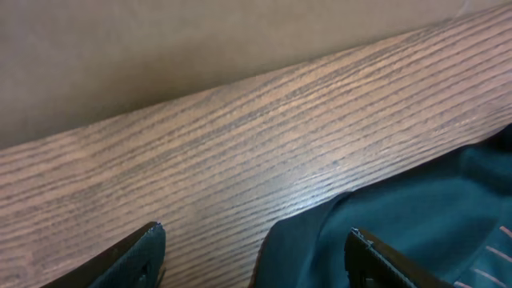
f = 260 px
> I need to know whether the fabric seen at (436, 210) is less than 4 centimetres from the hand's fingertips.
no
